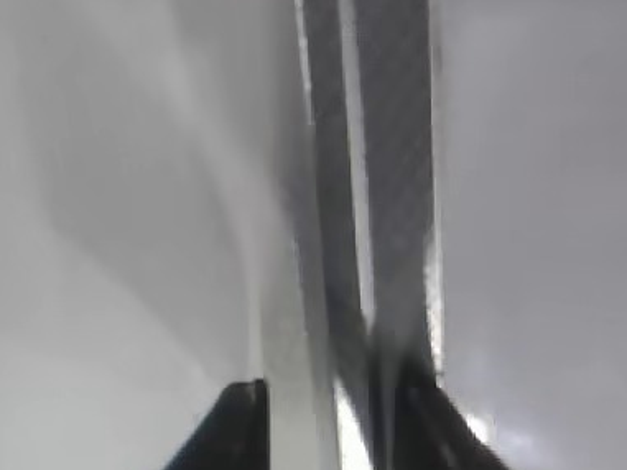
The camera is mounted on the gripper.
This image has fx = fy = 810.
Seen from the camera, pixel [410, 63] lies at a depth of 3.9 inches.
The segment joining pixel [148, 319] and pixel [241, 362] has a length of 0.6 inches.
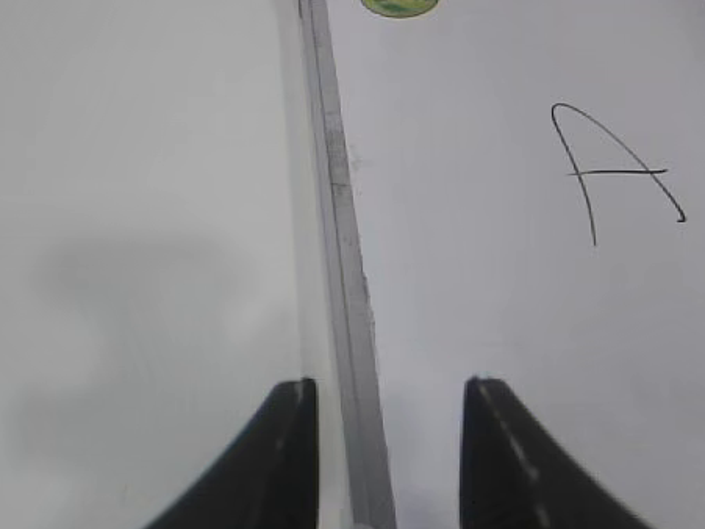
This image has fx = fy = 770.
Seen from the camera, pixel [693, 351] lies at a depth of 14.0 inches.
The segment joining pixel [626, 429] and pixel [347, 119] has a length of 9.1 inches.
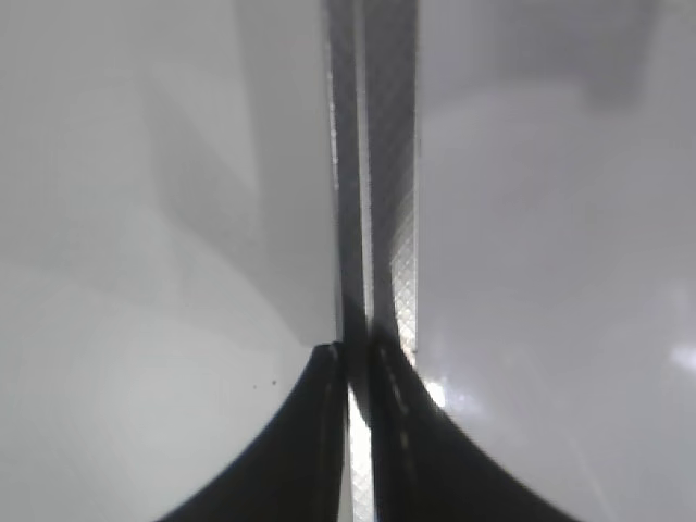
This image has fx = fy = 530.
Seen from the camera, pixel [301, 499] lies at a depth of 2.5 inches.
The segment joining pixel [59, 33] and pixel [459, 488] has a length of 3.9 inches.
